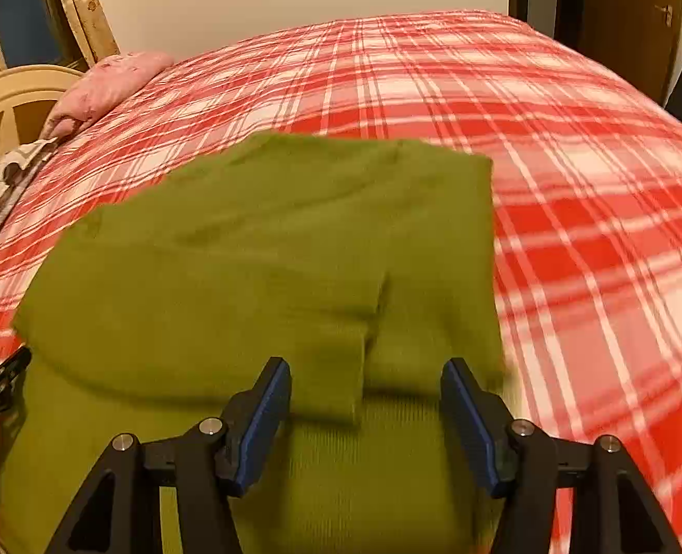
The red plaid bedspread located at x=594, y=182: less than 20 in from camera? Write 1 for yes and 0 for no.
1
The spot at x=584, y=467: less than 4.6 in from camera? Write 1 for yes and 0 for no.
1
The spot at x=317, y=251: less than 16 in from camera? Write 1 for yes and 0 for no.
1
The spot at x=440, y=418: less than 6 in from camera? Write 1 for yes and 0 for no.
1
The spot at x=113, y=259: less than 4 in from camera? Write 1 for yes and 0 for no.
0
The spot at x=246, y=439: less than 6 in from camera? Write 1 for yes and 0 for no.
1
